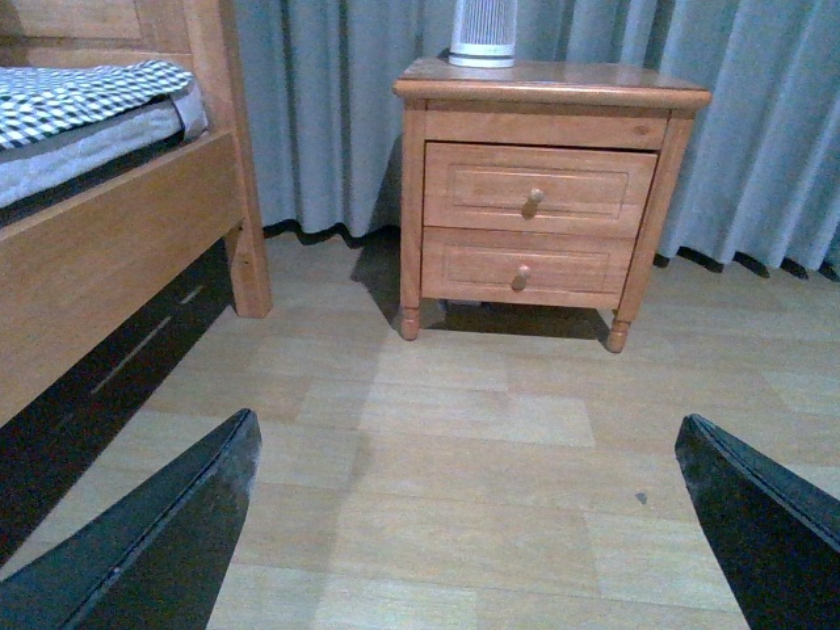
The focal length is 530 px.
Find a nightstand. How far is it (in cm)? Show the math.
Pixel: (541, 167)
Edges: (403, 195), (666, 211)
Size in the image = sqrt((666 - 403)^2 + (211 - 195)^2) = 263 px
Actual size: about 43.3 cm
Depth = focal length * actual size / size in the image = 530 * 43.3 / 263 = 87.3 cm
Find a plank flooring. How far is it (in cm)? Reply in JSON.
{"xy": [470, 475], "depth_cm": 75.2}
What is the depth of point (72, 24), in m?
0.795
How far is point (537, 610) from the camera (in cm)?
58.1
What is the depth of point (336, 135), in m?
1.211
